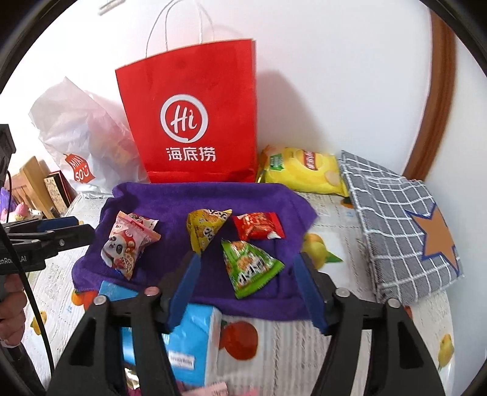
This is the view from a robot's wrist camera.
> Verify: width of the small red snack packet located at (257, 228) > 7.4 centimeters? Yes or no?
No.
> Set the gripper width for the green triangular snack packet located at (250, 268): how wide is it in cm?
6.0 centimeters.
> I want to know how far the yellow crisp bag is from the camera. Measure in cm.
34.0 centimeters.
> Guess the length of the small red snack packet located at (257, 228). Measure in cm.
6.8 centimeters.
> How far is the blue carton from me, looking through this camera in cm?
13.8 centimeters.
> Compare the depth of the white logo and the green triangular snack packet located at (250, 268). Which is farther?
The white logo.
